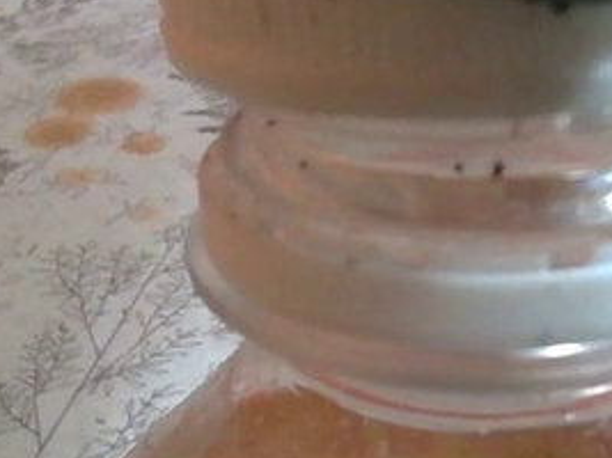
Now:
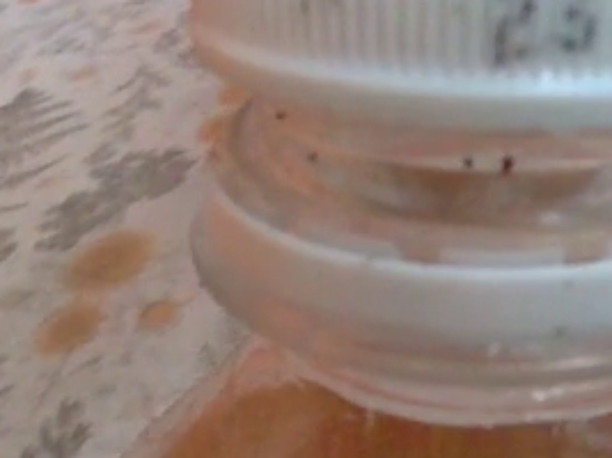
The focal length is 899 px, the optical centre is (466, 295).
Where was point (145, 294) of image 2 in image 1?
out of view
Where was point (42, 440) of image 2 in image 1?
out of view
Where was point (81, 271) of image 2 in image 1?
out of view
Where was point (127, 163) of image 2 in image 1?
out of view
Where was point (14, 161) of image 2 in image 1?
out of view
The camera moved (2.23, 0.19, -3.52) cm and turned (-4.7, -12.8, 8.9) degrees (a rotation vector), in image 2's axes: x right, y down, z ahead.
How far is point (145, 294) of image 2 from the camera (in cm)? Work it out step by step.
Same point in image 1: out of view, so can't triangulate
Depth by eye ~ 36.1 cm
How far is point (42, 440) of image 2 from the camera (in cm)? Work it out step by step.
Same point in image 1: out of view, so can't triangulate
Depth by eye ~ 30.8 cm
